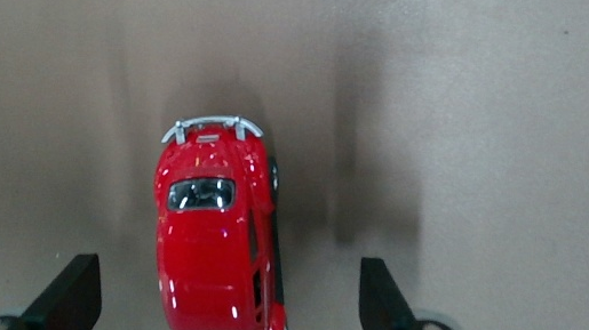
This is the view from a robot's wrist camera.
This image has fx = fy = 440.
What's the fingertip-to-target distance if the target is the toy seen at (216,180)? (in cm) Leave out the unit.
3.7
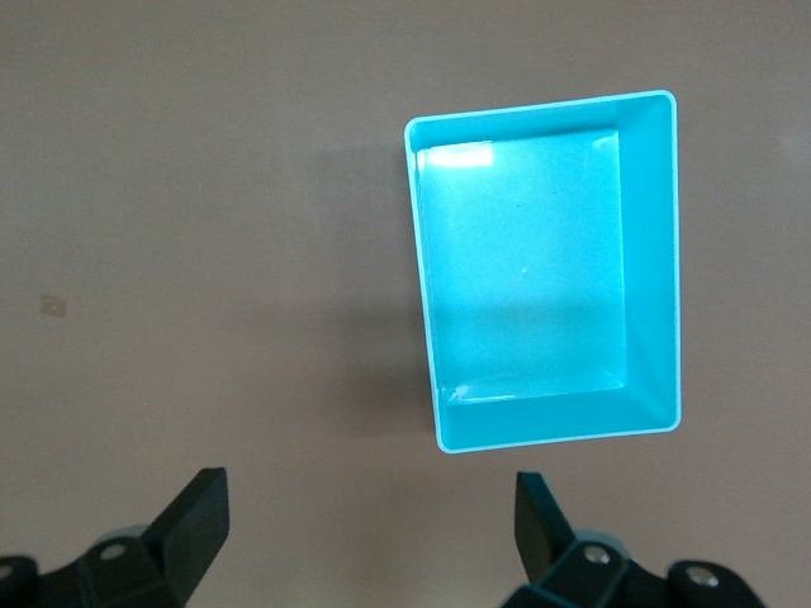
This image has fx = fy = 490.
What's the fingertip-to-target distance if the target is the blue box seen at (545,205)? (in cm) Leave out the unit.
44.4
